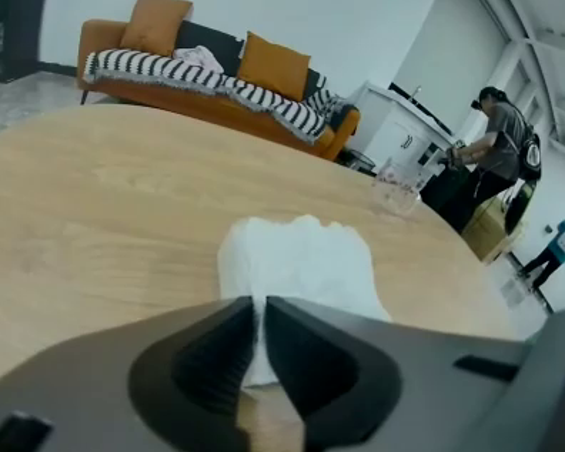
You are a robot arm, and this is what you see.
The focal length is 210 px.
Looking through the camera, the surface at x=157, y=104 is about 36.3 in away.
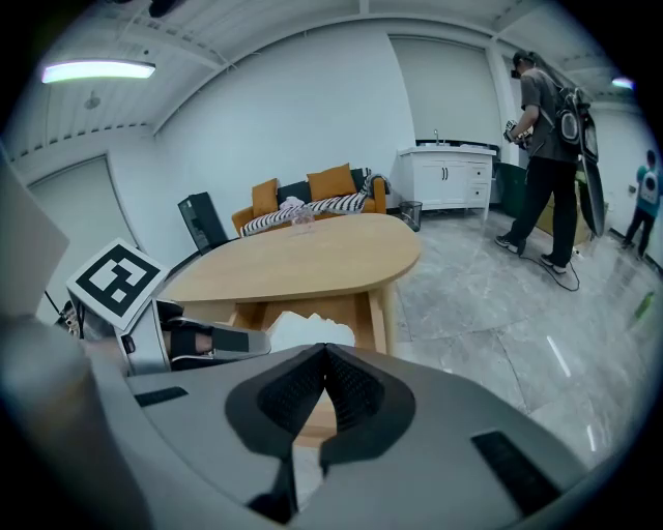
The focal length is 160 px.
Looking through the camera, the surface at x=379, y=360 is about 3.3 in away.
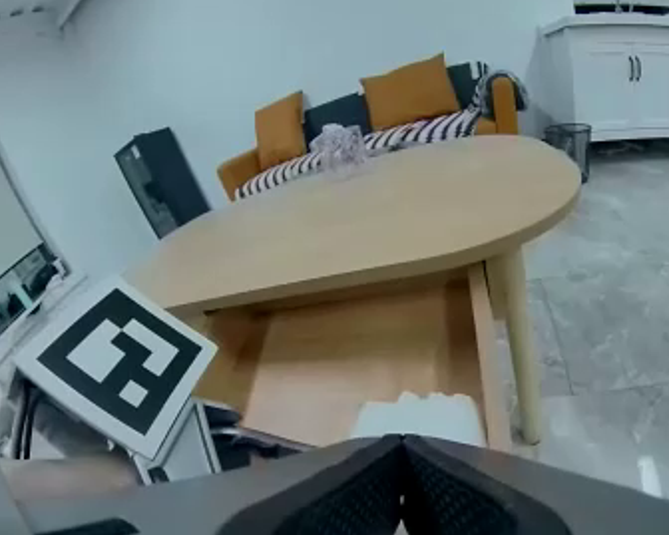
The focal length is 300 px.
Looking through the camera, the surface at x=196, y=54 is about 81.7 in away.
